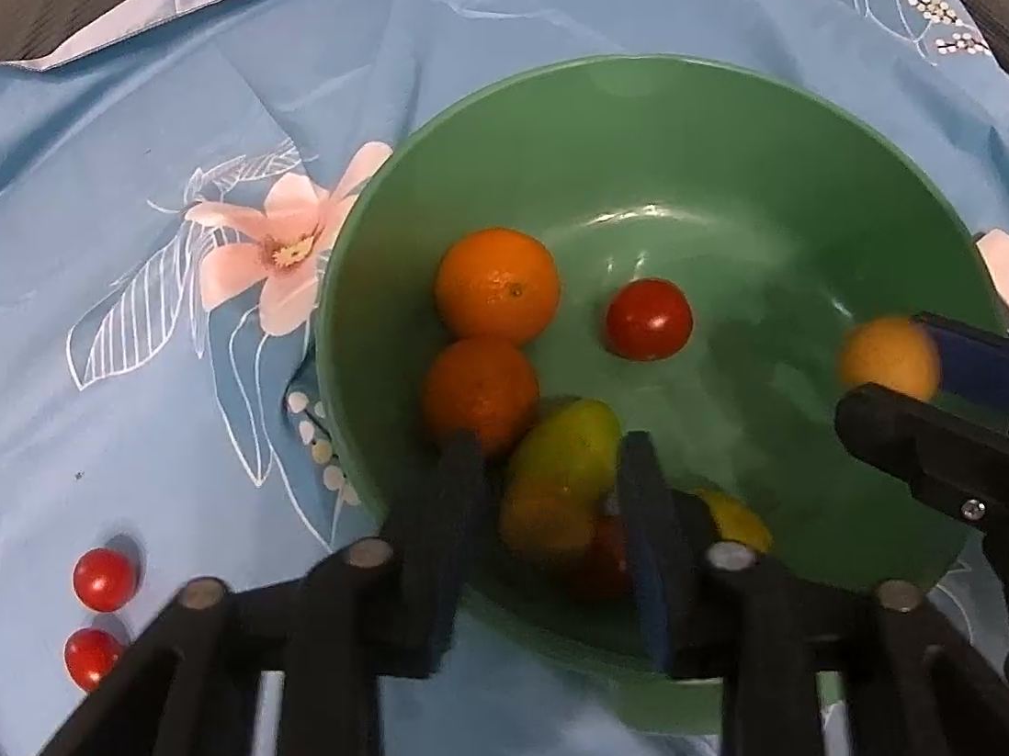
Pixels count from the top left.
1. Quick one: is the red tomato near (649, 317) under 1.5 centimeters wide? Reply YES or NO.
NO
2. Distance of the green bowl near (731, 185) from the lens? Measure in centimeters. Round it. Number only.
23
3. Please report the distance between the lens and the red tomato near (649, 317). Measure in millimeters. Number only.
199
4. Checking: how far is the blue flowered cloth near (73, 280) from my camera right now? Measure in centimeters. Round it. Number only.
22
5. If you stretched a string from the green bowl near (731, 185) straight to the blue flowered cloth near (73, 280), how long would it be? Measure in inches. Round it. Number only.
13
